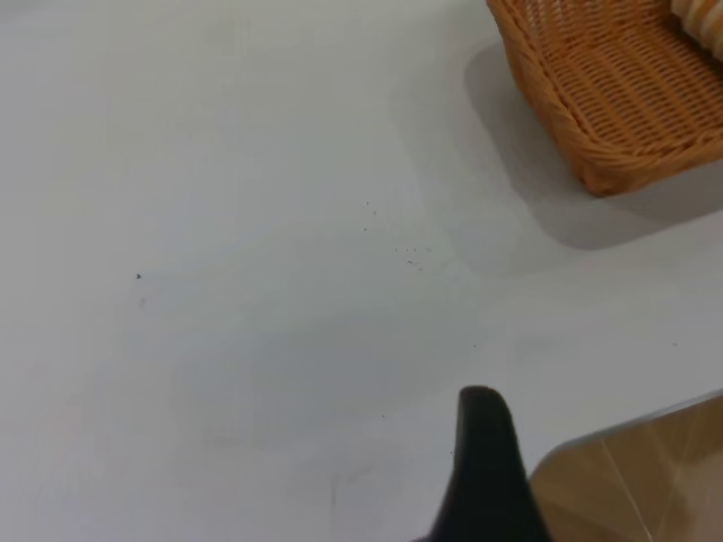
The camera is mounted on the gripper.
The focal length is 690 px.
In this image, the depth of point (369,344) is roughly 18.2 in.
In this image, the depth of point (98,332) is roughly 19.1 in.
In this image, the depth of point (337,412) is roughly 17.5 in.
In this image, the depth of point (368,106) is roughly 22.0 in.
In this image, the depth of point (96,363) is roughly 18.7 in.
